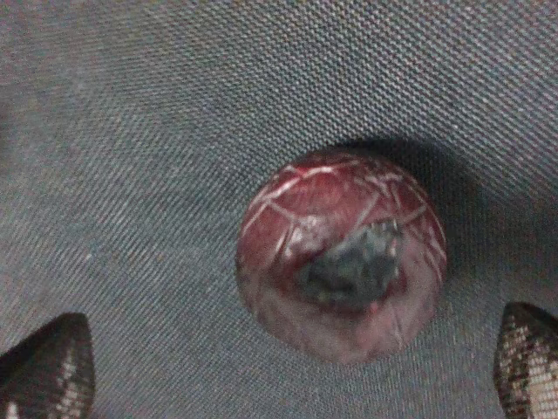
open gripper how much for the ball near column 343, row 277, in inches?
2
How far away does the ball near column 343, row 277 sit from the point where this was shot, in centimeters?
13
